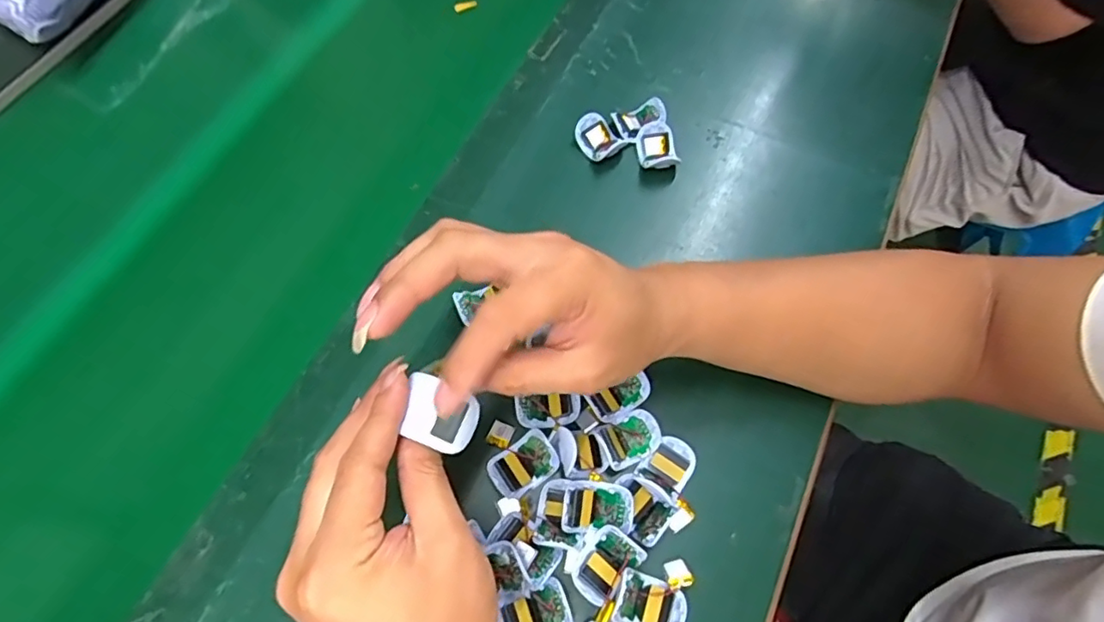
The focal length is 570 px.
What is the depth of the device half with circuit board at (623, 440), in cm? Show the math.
Edges: (605, 450), (659, 427)
Real size ≈ 3.8 cm
Size in pixels = √((659 − 605)² + (450 − 427)²) = 59 px
Distance from the camera = focal length × real size ÷ size in pixels = 570 × 3.8 ÷ 59 = 36.7 cm
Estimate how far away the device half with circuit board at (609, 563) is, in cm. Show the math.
Edges: (628, 536), (577, 590)
Real size ≈ 4.3 cm
Size in pixels = √((628 − 577)² + (590 − 536)²) = 74 px
Distance from the camera = focal length × real size ÷ size in pixels = 570 × 4.3 ÷ 74 = 33.1 cm
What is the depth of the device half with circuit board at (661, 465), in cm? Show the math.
Edges: (684, 441), (656, 484)
Real size ≈ 3.2 cm
Size in pixels = √((684 − 656)² + (484 − 441)²) = 51 px
Distance from the camera = focal length × real size ÷ size in pixels = 570 × 3.2 ÷ 51 = 35.8 cm
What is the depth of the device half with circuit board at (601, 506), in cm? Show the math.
Edges: (562, 513), (633, 513)
Real size ≈ 4.3 cm
Size in pixels = 633 − 562 = 71 px
Distance from the camera = focal length × real size ÷ size in pixels = 570 × 4.3 ÷ 71 = 34.5 cm
